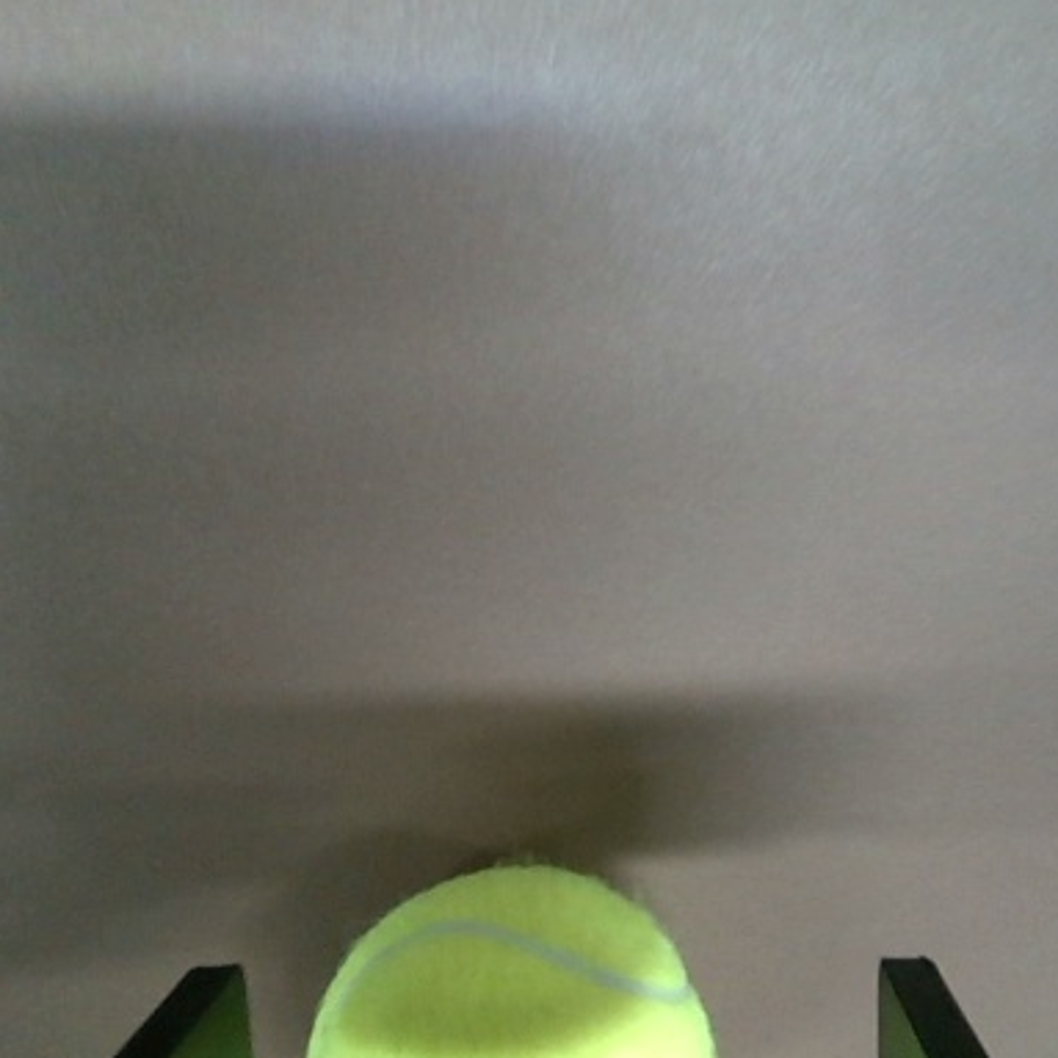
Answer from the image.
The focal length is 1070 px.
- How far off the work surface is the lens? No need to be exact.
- 17 cm
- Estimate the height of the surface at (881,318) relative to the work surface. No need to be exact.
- 0 cm
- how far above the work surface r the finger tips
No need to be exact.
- 4 cm
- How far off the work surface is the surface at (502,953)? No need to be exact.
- 4 cm
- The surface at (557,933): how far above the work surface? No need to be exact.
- 3 cm
